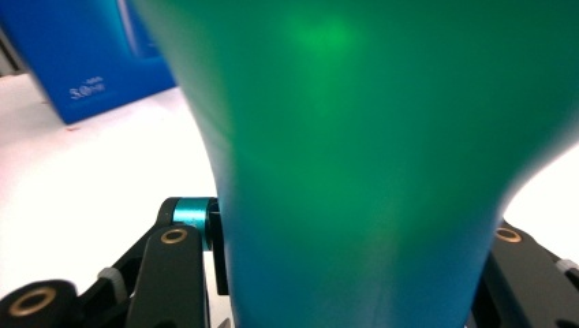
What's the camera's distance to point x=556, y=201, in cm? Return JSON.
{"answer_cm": 22.3}
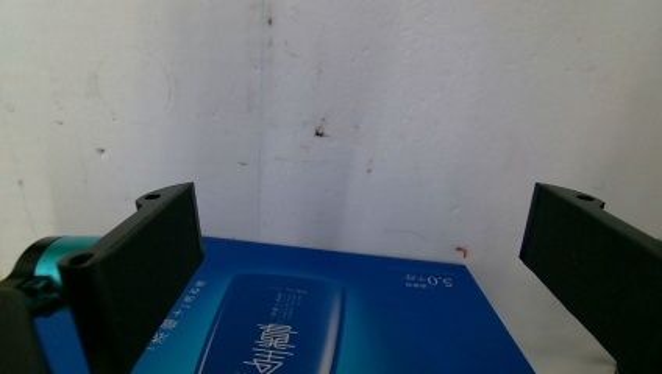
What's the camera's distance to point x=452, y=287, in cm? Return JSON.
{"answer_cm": 21.9}
